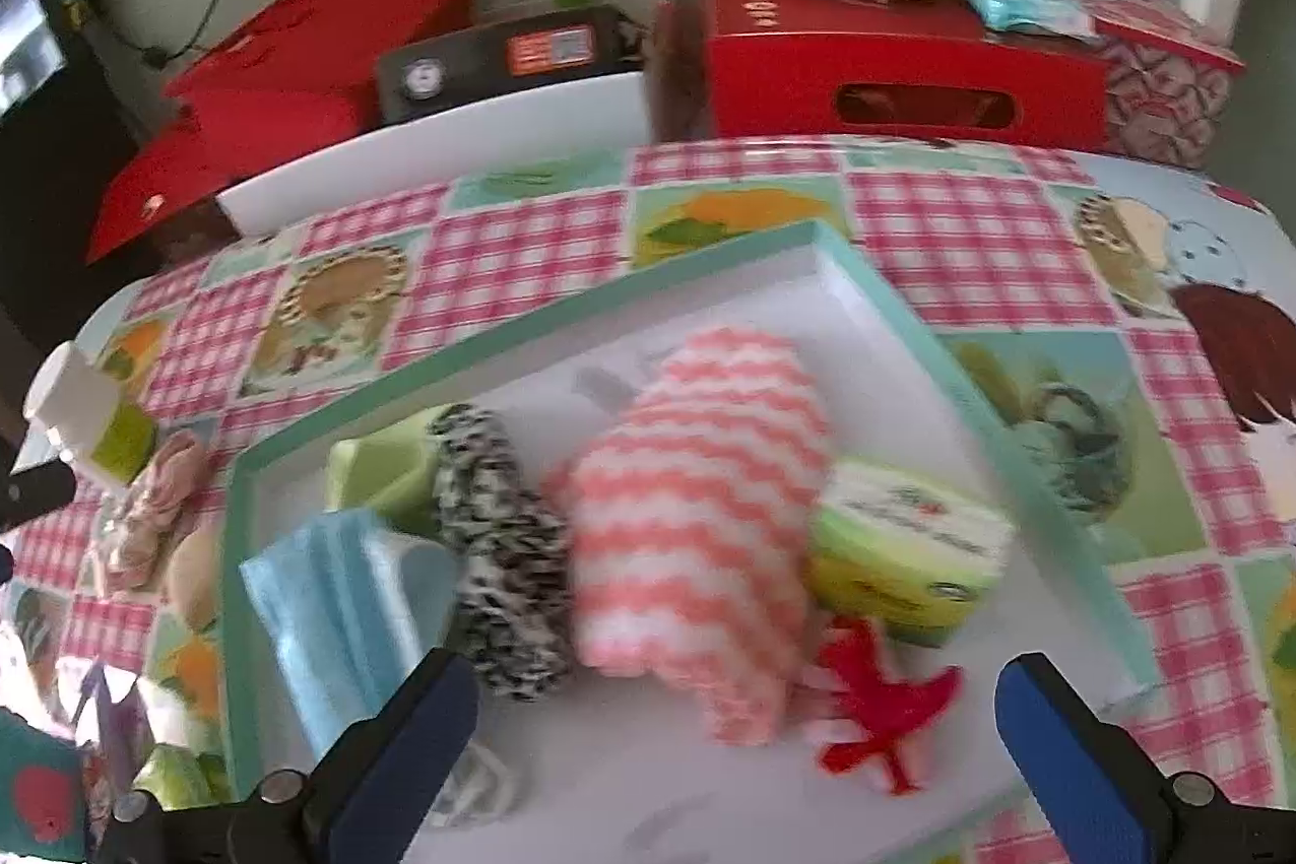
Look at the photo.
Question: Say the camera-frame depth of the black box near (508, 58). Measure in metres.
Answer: Along the camera's viewing axis, the black box near (508, 58) is 0.351 metres out.

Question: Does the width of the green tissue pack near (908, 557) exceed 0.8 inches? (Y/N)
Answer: Y

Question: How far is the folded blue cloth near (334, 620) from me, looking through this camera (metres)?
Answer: The distance from the camera to the folded blue cloth near (334, 620) is 0.160 metres.

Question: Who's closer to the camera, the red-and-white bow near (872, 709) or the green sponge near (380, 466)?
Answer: In the comparison between the red-and-white bow near (872, 709) and the green sponge near (380, 466), the closer to the camera is the red-and-white bow.

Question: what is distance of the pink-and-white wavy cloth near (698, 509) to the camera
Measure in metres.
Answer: In camera coordinates, the pink-and-white wavy cloth near (698, 509) has a depth of 0.167 metres.

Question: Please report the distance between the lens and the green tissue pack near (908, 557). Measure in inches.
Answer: The green tissue pack near (908, 557) sits 5.6 inches from the camera.

